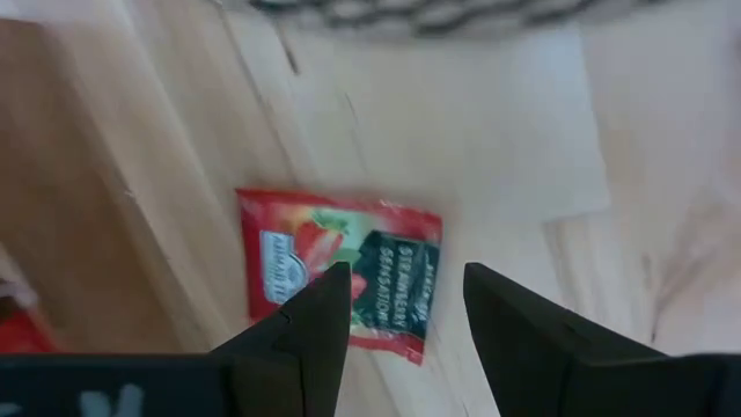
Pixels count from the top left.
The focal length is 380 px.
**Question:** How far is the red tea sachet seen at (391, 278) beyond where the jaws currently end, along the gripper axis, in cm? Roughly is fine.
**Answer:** 2 cm

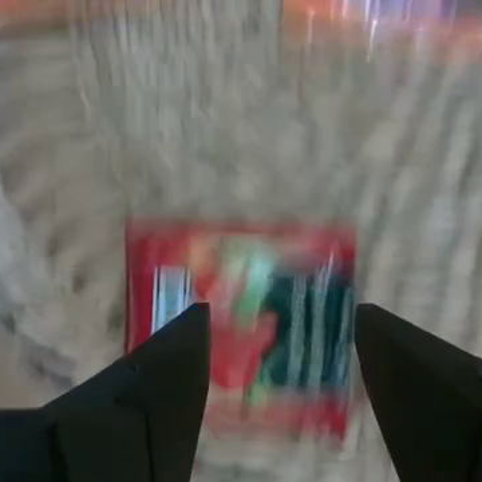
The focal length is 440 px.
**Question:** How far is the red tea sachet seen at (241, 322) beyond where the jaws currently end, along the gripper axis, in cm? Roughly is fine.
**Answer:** 3 cm

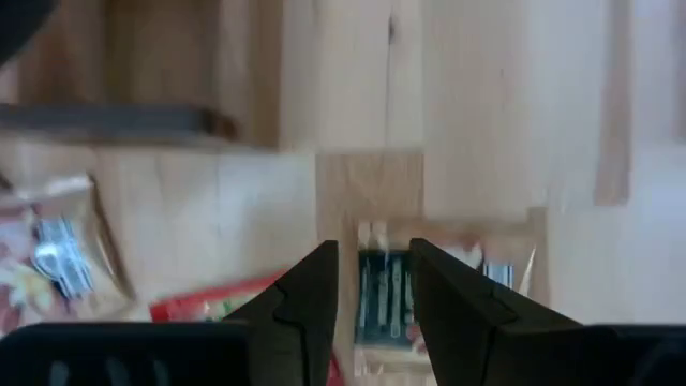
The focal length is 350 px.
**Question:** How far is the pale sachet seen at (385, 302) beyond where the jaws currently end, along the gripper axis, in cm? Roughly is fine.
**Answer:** 3 cm

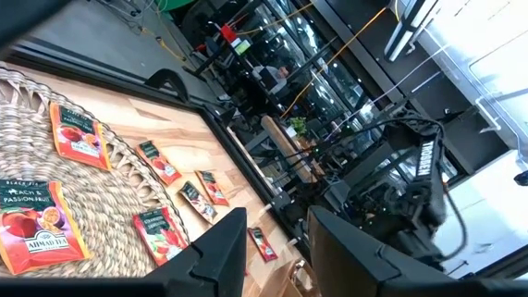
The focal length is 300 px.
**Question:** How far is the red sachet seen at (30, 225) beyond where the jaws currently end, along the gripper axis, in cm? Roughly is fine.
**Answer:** 9 cm

